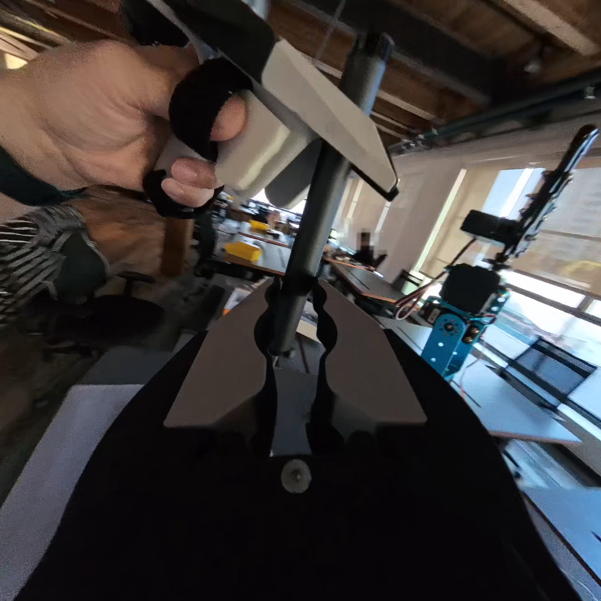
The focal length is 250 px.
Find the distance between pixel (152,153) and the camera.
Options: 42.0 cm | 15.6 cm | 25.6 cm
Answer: 15.6 cm
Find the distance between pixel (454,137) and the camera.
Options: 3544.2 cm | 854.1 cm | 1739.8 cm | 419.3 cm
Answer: 419.3 cm
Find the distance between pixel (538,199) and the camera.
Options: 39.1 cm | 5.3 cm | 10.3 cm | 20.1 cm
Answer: 20.1 cm
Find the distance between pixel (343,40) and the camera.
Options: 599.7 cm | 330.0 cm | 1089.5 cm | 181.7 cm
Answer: 330.0 cm
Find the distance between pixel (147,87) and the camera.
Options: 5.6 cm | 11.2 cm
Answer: 11.2 cm
